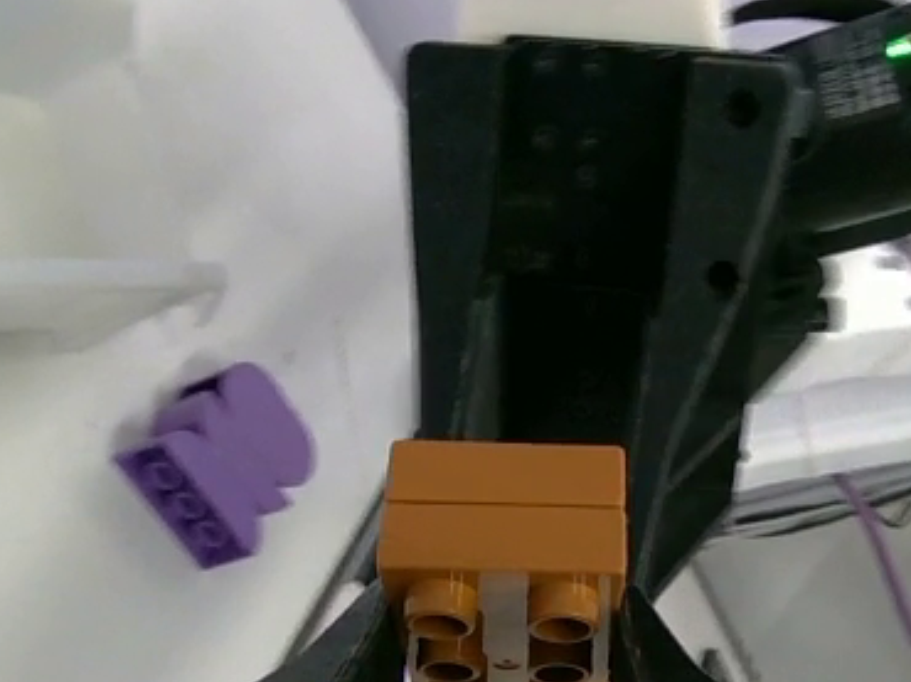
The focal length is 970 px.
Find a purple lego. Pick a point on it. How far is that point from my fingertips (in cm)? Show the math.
Where the fingertips would meet: at (509, 598), depth ≈ 14.9 cm
Purple lego: at (232, 446), depth ≈ 41.2 cm
Forward = object depth - fingertip depth = 41.2 - 14.9 = 26.3 cm
Right of the fingertips ≈ -12.9 cm
Down from the fingertips ≈ -3.3 cm
Distance = √(forward² + right² + down²) = √(26.3² + (-12.9)² + (-3.3)²) = 29.5 cm
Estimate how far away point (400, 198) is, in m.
0.66
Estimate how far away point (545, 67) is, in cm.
19.9
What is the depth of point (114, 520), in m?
0.39
